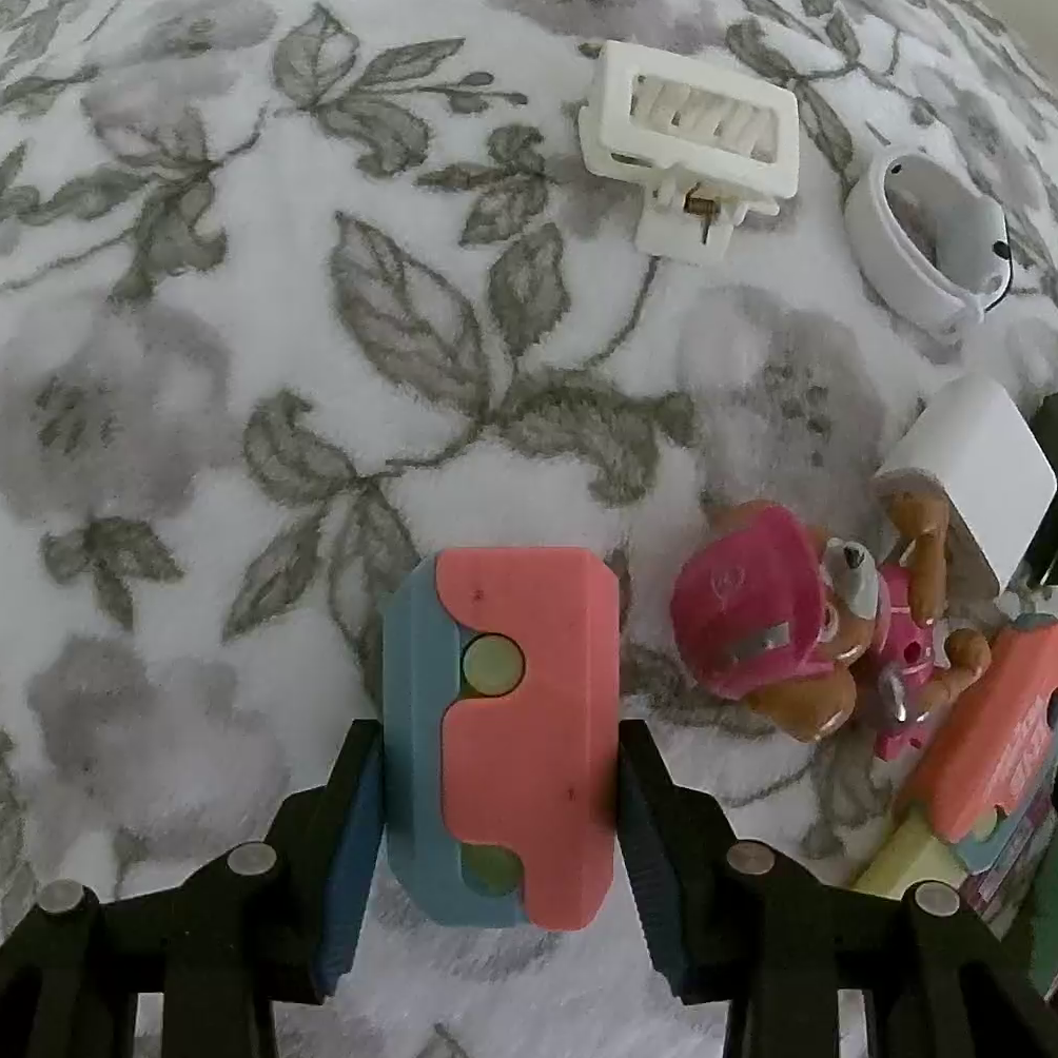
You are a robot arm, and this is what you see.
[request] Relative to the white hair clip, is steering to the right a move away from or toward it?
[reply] Toward
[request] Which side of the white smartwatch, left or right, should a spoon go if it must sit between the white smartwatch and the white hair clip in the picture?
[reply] Left
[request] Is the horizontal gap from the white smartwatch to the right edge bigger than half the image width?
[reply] No
